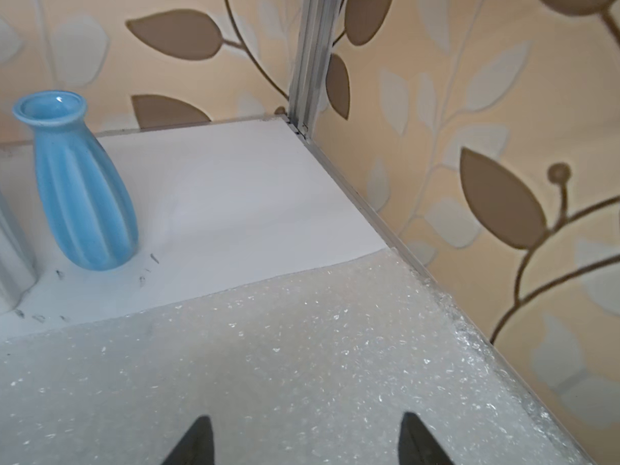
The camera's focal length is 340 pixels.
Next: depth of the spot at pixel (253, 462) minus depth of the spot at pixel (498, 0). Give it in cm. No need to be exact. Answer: -7 cm
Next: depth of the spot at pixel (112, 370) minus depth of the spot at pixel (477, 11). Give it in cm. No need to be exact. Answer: -6 cm
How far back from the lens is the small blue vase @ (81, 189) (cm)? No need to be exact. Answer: 24 cm
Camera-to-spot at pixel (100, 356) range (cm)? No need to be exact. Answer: 25 cm
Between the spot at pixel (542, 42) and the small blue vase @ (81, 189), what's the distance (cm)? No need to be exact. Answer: 36 cm
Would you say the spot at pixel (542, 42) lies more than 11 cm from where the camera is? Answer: yes
